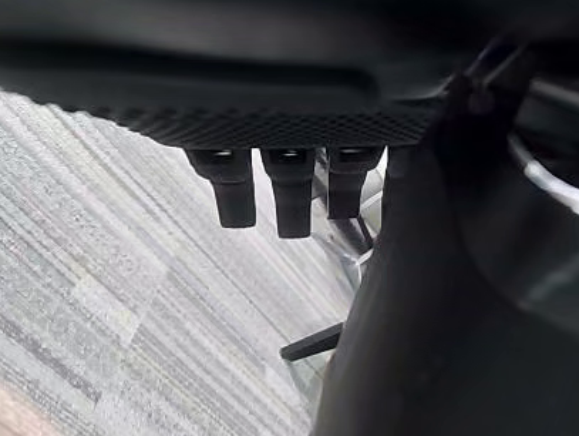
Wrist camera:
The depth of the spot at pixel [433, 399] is 0.06m.
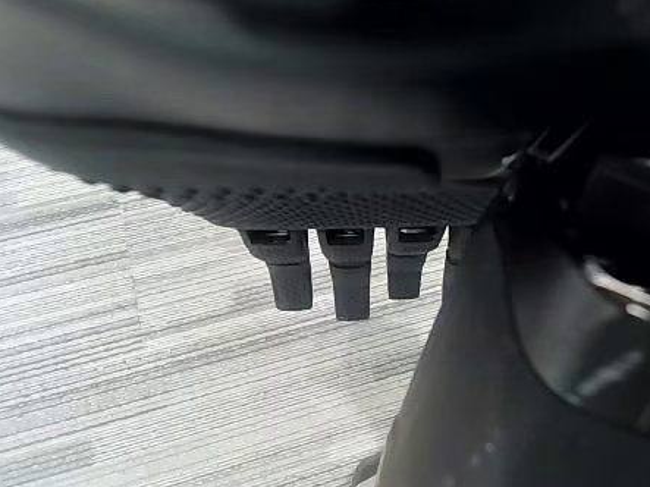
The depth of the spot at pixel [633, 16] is 0.04m.
